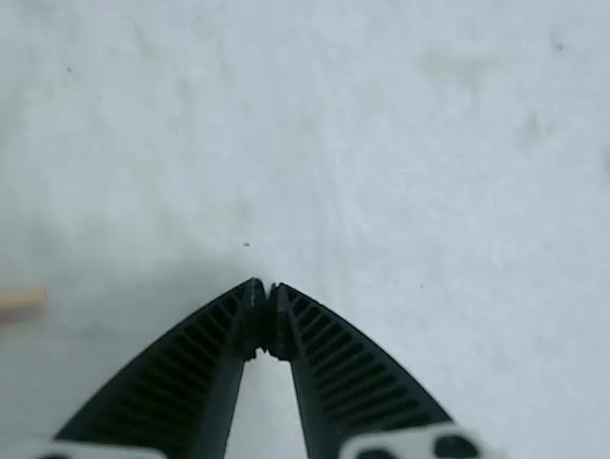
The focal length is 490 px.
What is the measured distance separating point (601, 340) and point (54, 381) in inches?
6.08

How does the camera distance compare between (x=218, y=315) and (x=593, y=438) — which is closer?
(x=218, y=315)

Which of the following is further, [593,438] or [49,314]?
[593,438]

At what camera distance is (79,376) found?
12.2cm

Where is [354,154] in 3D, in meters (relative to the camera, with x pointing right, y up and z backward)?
(0.014, 0.021, -0.138)

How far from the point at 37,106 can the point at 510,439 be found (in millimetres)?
157

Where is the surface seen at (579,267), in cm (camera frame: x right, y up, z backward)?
(8.2, -1.1, -15.2)

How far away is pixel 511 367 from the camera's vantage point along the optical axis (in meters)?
0.146

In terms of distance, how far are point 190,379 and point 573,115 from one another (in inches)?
5.26

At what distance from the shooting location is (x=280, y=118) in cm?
13.4

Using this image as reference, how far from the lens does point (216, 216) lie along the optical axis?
0.130m

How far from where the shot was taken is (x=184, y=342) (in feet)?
0.337

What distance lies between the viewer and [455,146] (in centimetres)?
14.4

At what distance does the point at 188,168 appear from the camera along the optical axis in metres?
0.128

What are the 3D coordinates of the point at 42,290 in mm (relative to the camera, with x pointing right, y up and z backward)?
(-65, -15, -120)

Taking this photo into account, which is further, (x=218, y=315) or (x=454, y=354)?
(x=454, y=354)

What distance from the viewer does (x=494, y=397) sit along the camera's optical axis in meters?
0.145

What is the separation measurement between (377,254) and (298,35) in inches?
2.50

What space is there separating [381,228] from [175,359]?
6.8 cm

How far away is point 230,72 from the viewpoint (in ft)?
0.430
